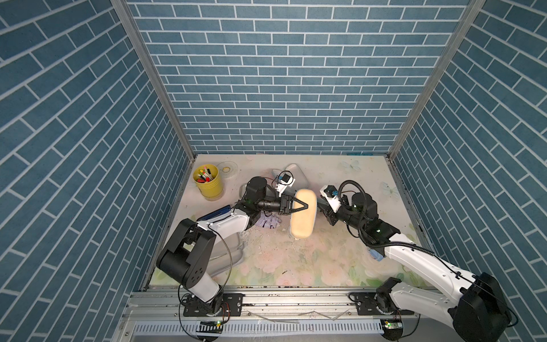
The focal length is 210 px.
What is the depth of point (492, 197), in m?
0.669
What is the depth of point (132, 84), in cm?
79.0
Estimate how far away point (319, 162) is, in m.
1.216
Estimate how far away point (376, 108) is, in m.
1.039
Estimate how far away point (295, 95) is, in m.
0.982
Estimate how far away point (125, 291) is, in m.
0.743
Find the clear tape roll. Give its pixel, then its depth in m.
(226, 170), 1.168 m
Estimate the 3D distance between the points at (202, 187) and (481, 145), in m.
1.072
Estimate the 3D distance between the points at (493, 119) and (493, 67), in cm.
17.1
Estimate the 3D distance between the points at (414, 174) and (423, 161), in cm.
9.9
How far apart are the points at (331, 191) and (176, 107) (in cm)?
85.5
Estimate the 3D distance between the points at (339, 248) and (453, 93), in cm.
76.9
